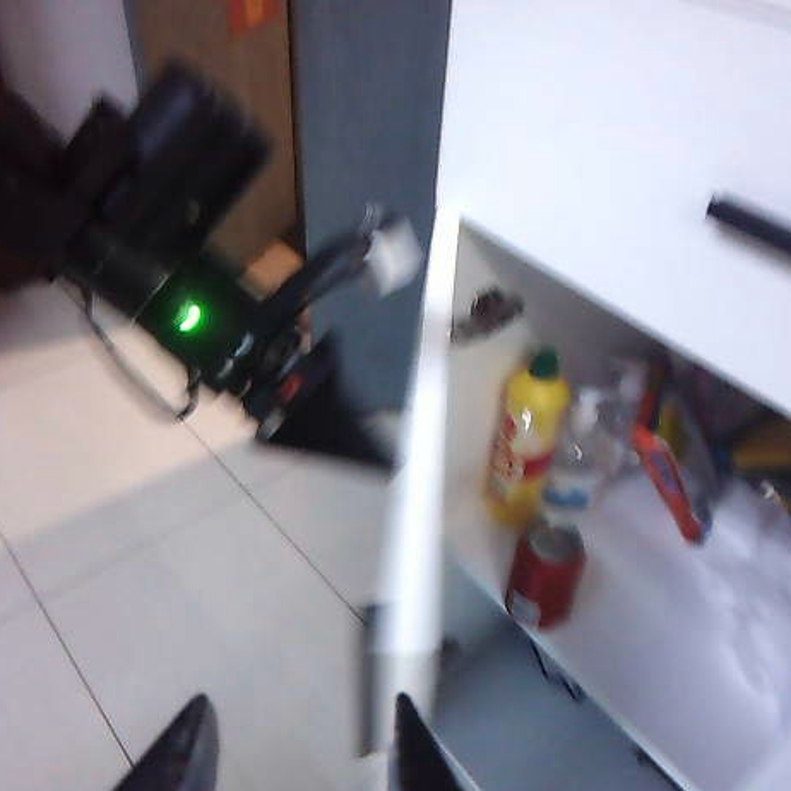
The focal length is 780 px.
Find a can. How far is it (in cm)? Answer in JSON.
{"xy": [547, 565], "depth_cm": 71.6}
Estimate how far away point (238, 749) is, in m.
1.20
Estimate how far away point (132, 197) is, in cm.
35.2
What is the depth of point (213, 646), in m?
1.34
